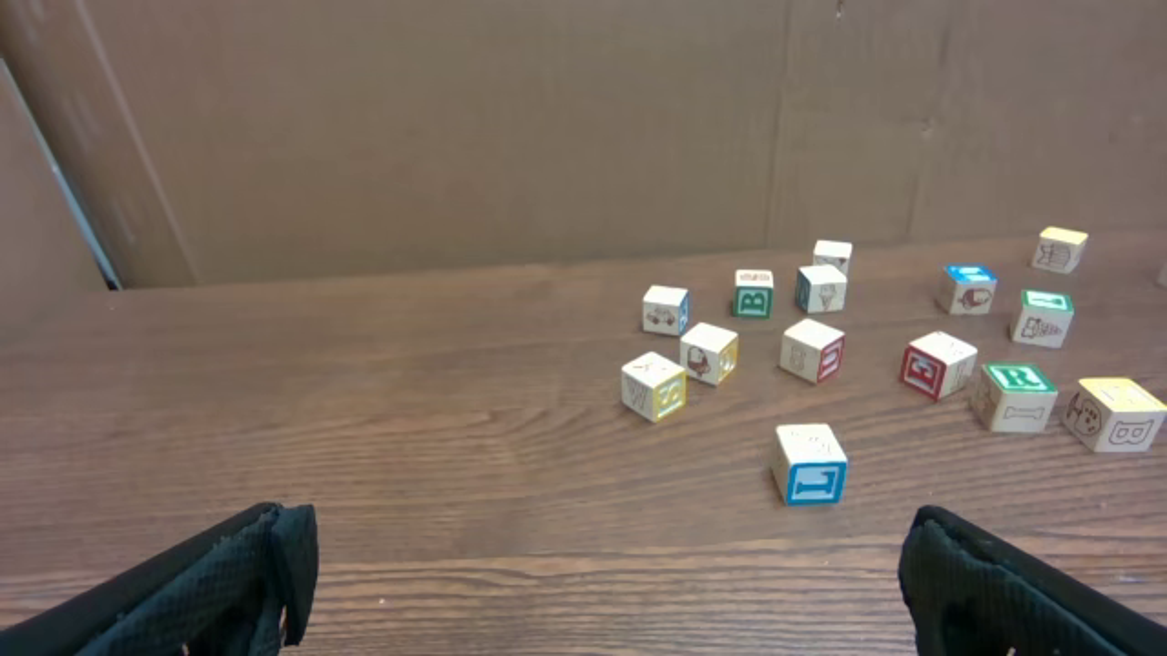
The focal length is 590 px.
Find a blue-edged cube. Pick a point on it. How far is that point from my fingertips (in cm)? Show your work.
Where the fingertips would meet: at (580, 539), depth ≈ 9.5 cm
Blue-edged cube: at (810, 461), depth ≈ 30.4 cm
Forward = object depth − fingertip depth = 30.4 − 9.5 = 20.9 cm
Right of the fingertips ≈ 11.6 cm
Down from the fingertips ≈ 3.4 cm
Distance = √(forward² + right² + down²) = √(20.9² + 11.6² + 3.4²) = 24.1 cm
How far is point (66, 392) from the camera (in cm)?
46.4
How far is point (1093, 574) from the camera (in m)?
0.270
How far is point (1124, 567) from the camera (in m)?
0.273
